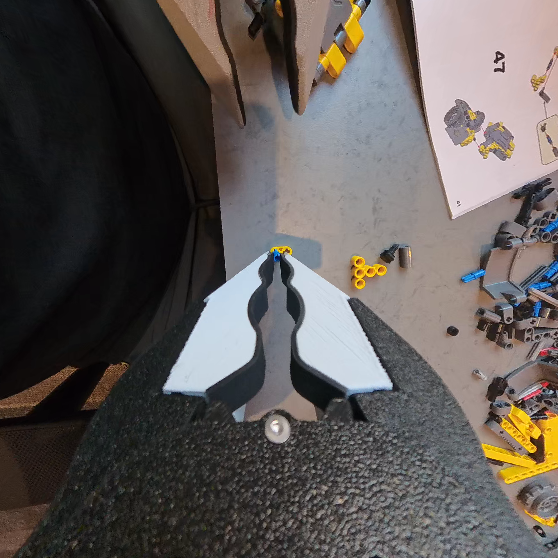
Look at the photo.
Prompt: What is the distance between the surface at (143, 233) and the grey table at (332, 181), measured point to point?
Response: It's about 5.8 inches.

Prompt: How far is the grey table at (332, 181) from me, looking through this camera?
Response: The depth is 6.3 inches.

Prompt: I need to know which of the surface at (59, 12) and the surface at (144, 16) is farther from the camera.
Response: The surface at (144, 16) is further away.

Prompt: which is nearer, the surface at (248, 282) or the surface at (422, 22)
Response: The surface at (248, 282), by the look of it.

